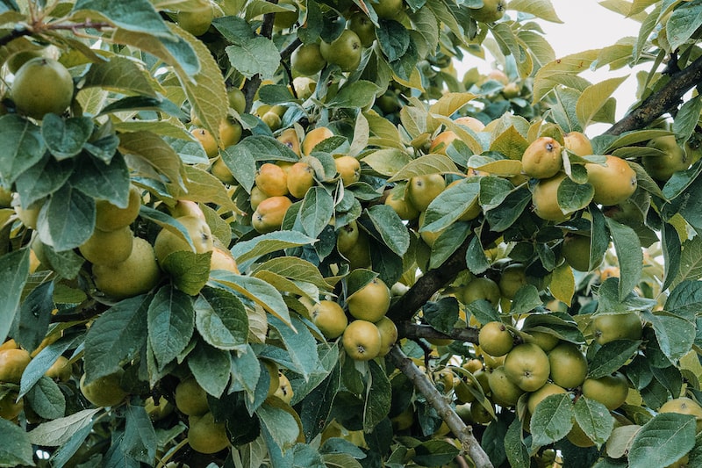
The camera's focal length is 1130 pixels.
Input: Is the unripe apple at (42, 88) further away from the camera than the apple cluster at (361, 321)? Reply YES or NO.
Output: NO
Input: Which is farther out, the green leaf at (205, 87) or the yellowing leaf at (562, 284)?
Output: I'd go with the yellowing leaf.
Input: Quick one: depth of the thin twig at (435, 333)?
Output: About 132.2 cm.
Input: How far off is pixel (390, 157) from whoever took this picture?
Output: 129.6 cm, roughly.
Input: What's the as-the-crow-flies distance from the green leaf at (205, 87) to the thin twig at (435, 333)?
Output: The distance is about 50.6 cm.
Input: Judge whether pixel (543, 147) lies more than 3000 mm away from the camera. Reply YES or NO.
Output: NO
